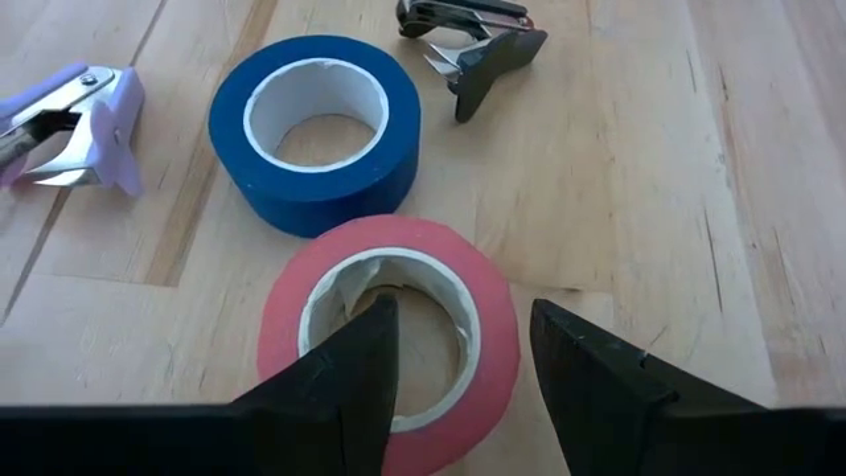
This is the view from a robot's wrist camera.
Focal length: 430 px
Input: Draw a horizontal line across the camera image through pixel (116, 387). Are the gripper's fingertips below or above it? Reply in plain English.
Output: The gripper's fingertips appear above pixel (116, 387) in the camera image.
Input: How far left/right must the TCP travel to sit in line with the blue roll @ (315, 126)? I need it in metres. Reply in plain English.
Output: Centering the tool tip on the blue roll @ (315, 126) calls for a sideways translation of 0.056 m left.
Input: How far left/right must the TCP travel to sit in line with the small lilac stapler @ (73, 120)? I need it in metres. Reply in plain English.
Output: Centering the tool tip on the small lilac stapler @ (73, 120) calls for a sideways translation of 0.134 m left.
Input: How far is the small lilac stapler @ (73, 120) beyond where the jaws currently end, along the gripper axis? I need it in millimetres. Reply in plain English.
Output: Along where the gripper points, the separation between its tips and the small lilac stapler @ (73, 120) is 57 mm.
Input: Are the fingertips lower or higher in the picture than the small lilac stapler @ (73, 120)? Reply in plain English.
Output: The fingertips are lower in the picture.
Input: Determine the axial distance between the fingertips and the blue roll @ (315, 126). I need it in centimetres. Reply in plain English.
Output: The forward distance from the fingertips along the approach axis to the blue roll @ (315, 126) is 8.5 cm.
